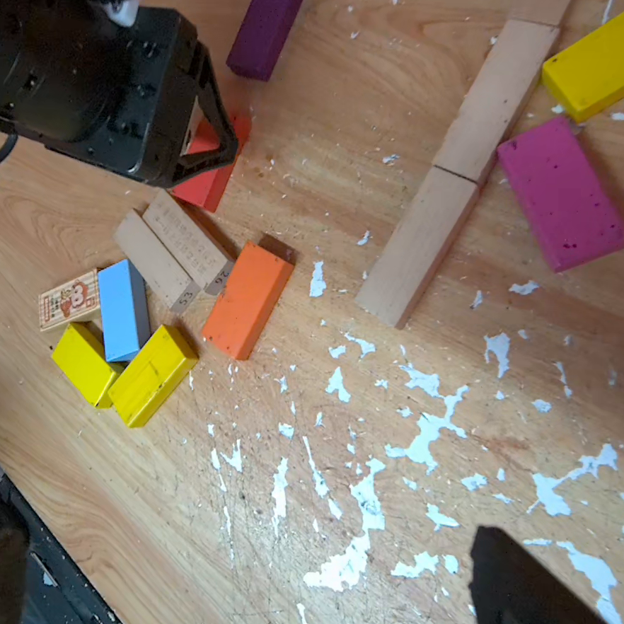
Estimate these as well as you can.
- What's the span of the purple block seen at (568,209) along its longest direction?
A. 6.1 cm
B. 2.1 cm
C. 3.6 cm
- A
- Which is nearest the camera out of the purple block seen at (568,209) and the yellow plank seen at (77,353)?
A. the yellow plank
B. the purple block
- B
